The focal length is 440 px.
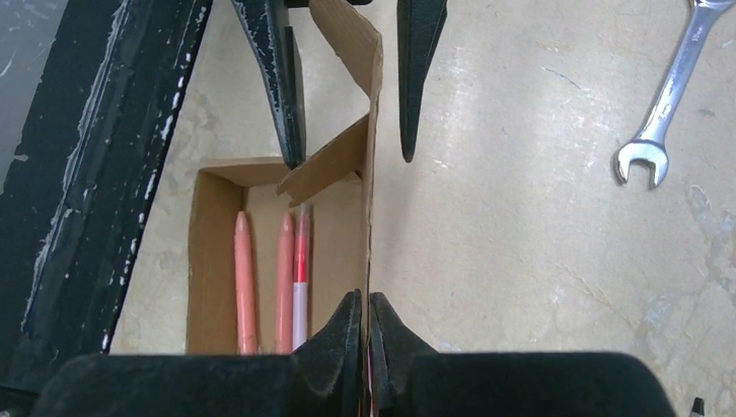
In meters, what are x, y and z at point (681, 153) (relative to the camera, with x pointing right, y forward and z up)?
(0.213, 0.294, 0.037)

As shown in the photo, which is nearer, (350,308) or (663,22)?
(350,308)

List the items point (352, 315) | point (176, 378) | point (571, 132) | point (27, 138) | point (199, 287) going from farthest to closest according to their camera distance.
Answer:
point (27, 138), point (571, 132), point (199, 287), point (352, 315), point (176, 378)

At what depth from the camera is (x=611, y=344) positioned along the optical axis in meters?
0.28

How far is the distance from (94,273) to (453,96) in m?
0.29

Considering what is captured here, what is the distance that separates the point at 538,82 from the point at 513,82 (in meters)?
0.02

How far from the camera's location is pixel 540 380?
0.03m

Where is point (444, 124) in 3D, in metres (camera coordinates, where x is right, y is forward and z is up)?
(0.054, 0.313, 0.060)

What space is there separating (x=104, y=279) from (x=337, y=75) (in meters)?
0.22

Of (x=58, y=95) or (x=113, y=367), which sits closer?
(x=113, y=367)

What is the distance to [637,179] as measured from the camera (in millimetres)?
295

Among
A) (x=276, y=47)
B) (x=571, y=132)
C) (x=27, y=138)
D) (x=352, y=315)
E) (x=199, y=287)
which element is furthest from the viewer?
(x=27, y=138)

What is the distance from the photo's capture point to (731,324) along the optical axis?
27.6 cm

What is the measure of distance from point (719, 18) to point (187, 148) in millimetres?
393

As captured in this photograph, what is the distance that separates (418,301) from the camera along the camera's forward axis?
0.30 meters

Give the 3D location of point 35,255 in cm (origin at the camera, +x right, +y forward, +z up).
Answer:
(-24.1, 31.8, -3.4)

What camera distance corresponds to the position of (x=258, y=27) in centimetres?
15.5

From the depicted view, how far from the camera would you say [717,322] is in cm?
27.7

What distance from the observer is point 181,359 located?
0.115 ft

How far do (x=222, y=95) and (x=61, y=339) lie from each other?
20.9cm

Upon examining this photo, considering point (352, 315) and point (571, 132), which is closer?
point (352, 315)

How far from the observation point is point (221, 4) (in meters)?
0.34

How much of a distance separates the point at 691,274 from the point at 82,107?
0.45 m
